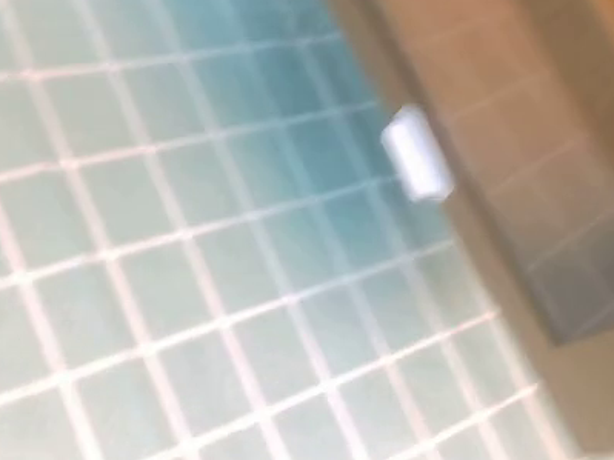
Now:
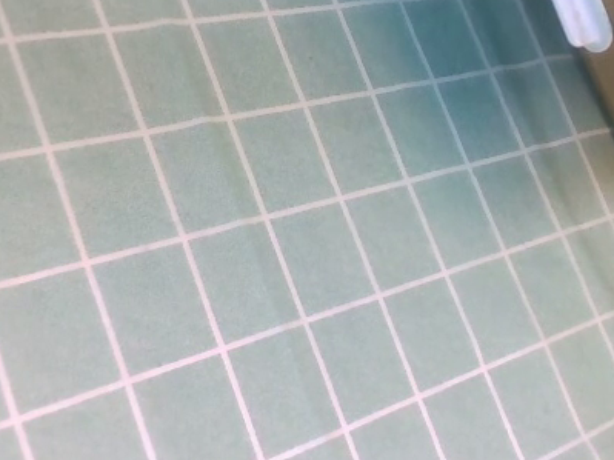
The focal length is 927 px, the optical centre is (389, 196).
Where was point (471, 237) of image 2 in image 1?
[351, 348]
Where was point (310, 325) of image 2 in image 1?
[192, 454]
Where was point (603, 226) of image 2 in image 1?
[483, 326]
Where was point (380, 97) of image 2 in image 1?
[261, 220]
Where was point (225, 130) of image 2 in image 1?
[106, 268]
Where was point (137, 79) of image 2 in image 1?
[17, 227]
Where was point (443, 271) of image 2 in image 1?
[323, 385]
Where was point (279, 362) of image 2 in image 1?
out of view
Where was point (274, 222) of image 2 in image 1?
[156, 355]
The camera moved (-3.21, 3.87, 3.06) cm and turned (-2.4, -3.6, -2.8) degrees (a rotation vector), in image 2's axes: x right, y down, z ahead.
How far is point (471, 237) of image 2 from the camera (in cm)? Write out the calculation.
Same point in image 1: (351, 348)
Lens distortion: small
With the camera's turn undone = (351, 348) rotated by (2.4, 3.6, 2.8) degrees = (403, 308)
Shift in y = 308 - 237 = 71 px
Pixels from centre = 308 - 196 = 112 px
Depth = (focal length * move down - pixels from centre * move ahead) / shift = (927 * 3.87 - 112 * 3.06) / 71 = (3587.49 - 342.72) / 71 = 3244.77 / 71 = 45.7 cm
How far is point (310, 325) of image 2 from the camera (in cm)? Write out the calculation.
Same point in image 1: (192, 454)
Lens distortion: small
With the camera's turn undone = (192, 454) rotated by (2.4, 3.6, 2.8) degrees = (243, 402)
Shift in y = 402 - 325 = 77 px
Pixels from centre = 402 - 196 = 206 px
Depth = (focal length * move down - pixels from centre * move ahead) / shift = (927 * 3.87 - 206 * 3.06) / 77 = (3587.49 - 630.36) / 77 = 2957.13 / 77 = 38.4 cm
